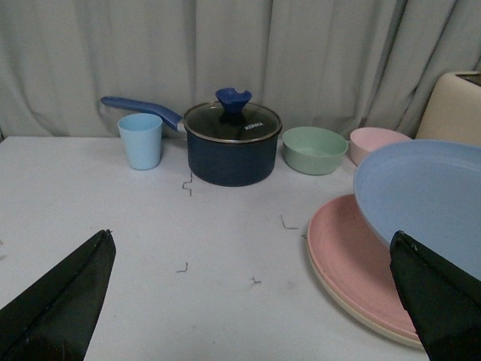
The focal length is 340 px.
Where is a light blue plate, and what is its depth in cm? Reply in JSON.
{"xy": [431, 195], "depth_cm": 39.6}
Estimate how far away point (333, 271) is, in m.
0.402
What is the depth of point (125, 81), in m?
0.622
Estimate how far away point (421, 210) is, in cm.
38.5
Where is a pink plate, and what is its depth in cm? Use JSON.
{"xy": [350, 263], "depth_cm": 41.6}
